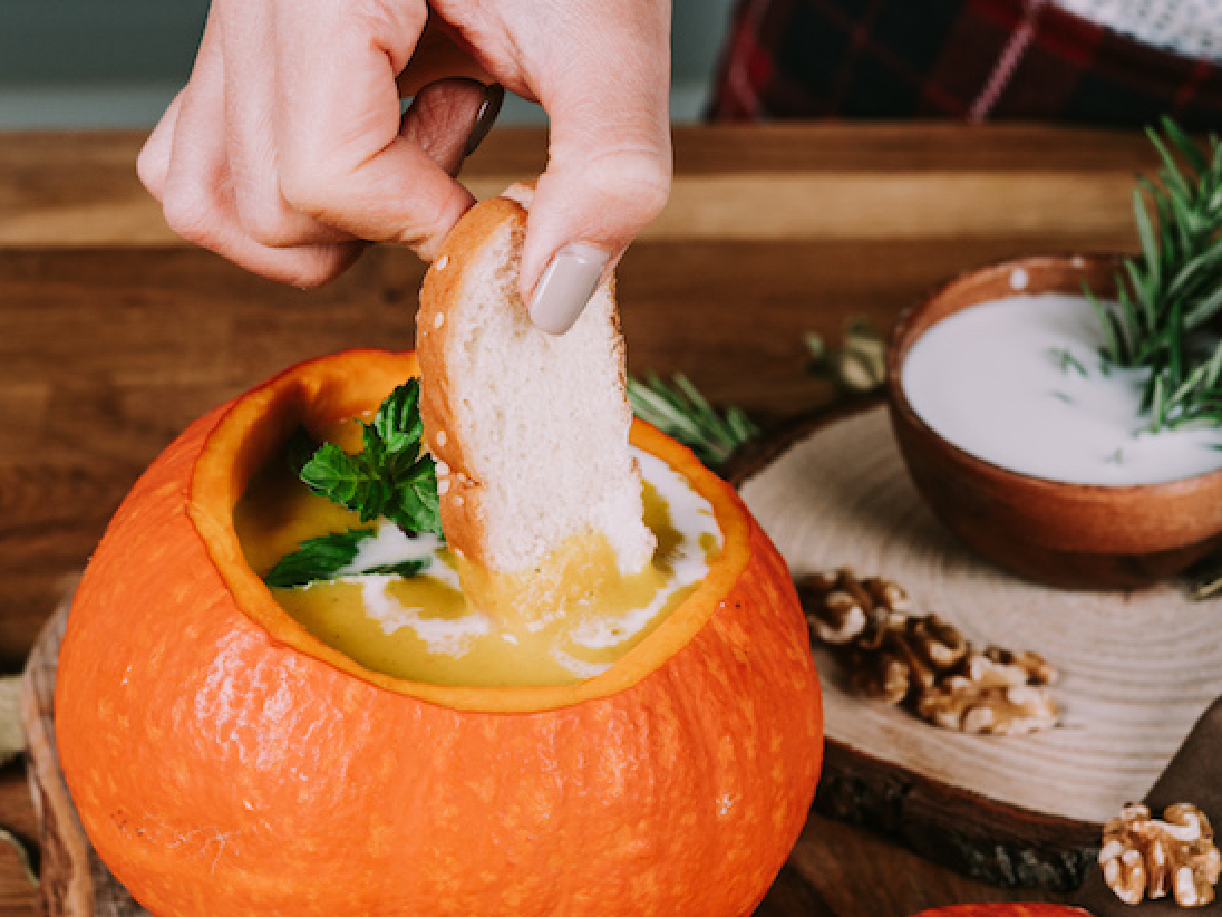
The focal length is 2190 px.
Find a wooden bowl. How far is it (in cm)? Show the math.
Pixel: (1069, 509)
Edges: (890, 340), (1198, 558)
Size in pixels = sqrt((1198 - 890)**2 + (558 - 340)**2) = 377 px
True size ~ 10.4 cm
Depth = focal length * true size / size in pixels = 2190 * 10.4 / 377 = 60.4 cm
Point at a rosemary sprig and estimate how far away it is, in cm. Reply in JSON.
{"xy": [1189, 239], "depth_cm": 64.9}
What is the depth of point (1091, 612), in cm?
63.1
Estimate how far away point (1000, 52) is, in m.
0.909
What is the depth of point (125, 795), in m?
0.503
